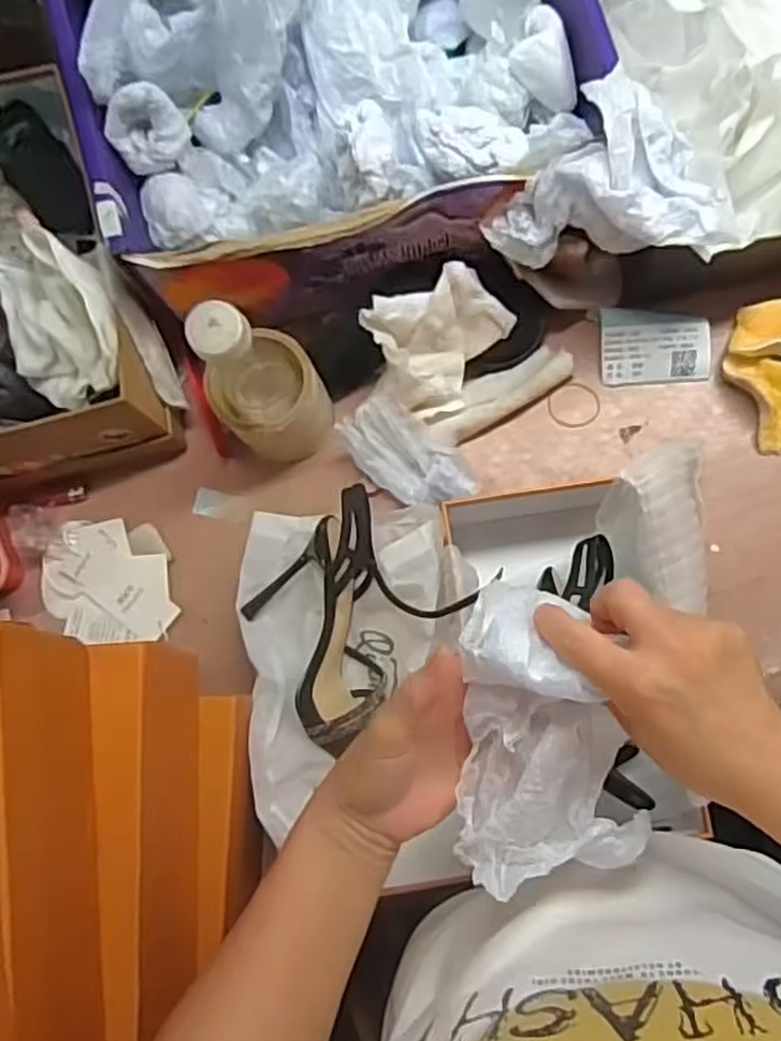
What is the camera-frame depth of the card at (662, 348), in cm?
68.2
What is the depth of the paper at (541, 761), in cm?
39.5
